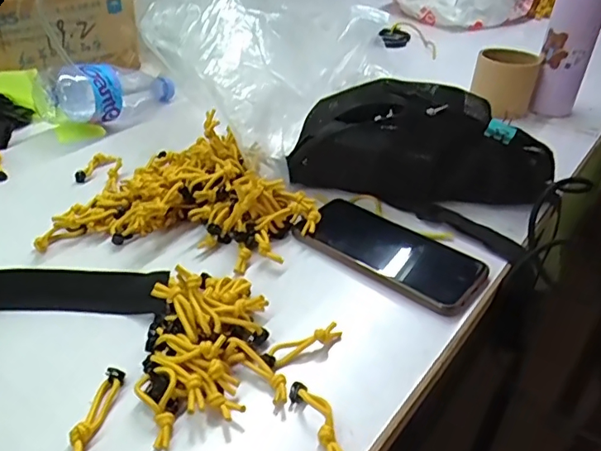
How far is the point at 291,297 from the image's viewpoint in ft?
1.382

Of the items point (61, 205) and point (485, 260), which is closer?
point (485, 260)

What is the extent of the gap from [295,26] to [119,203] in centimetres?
37.5

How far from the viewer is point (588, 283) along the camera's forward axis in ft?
3.249

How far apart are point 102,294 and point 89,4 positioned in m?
0.509

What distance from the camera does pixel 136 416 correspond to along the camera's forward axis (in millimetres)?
315

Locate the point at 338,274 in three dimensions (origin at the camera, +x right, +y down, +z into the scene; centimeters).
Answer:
(3.3, 4.2, 44.6)

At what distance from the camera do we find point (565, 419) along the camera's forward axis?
1.133 m

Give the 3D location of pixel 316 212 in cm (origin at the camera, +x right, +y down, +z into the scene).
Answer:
(1.4, -1.2, 47.4)

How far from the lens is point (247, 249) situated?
438mm

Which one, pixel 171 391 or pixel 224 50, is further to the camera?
pixel 224 50

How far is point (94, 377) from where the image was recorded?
0.337m

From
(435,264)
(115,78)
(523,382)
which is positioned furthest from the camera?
(523,382)

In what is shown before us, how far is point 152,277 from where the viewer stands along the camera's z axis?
387 mm

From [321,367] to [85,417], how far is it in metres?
0.155

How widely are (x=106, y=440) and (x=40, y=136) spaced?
449 mm

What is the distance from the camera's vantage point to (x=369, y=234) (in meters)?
0.469

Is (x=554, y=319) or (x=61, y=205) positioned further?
(x=554, y=319)

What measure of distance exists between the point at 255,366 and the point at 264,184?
0.606 ft

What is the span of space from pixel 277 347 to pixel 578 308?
869 millimetres

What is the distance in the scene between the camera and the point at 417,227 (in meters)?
0.501

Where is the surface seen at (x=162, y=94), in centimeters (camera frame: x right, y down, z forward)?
(-19.5, -18.5, 72.8)

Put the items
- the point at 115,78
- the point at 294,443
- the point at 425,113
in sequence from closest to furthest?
the point at 294,443 → the point at 425,113 → the point at 115,78
